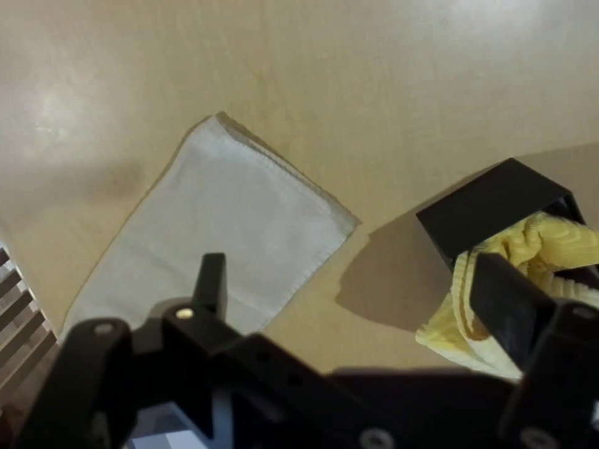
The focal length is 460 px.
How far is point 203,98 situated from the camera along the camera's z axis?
480 mm

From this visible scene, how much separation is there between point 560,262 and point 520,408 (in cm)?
46.0

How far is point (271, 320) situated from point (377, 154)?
25.2 centimetres

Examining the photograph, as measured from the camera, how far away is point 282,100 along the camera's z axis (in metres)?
0.486

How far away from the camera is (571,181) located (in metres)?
0.540

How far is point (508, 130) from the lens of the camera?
0.512m

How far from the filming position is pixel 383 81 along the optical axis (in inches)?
19.04

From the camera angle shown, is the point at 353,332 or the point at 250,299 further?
the point at 353,332

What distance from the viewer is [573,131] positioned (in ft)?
1.691

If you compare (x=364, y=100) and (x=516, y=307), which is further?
(x=364, y=100)

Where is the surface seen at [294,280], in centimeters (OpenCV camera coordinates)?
(-0.7, 7.0, 56.7)

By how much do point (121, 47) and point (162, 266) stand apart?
25.3 centimetres

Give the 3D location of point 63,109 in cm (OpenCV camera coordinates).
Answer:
(-25.4, -12.4, 47.6)

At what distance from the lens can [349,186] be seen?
529 millimetres

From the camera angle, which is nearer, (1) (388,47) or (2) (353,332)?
(1) (388,47)

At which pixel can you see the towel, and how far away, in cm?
(226, 206), 52.4 cm

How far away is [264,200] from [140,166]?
145 millimetres

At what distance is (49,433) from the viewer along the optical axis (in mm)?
75
